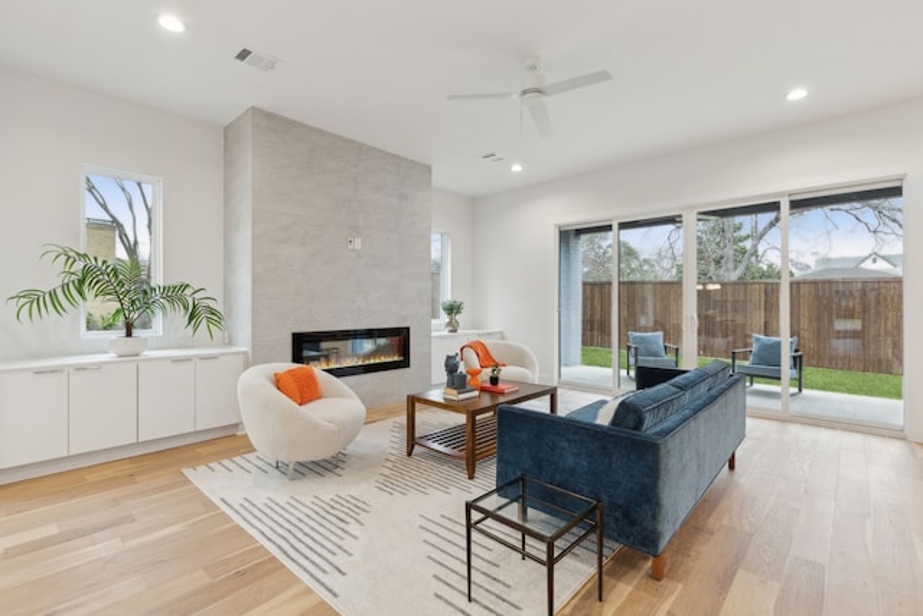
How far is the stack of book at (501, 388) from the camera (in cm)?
373.3
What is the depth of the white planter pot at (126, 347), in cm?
352.1
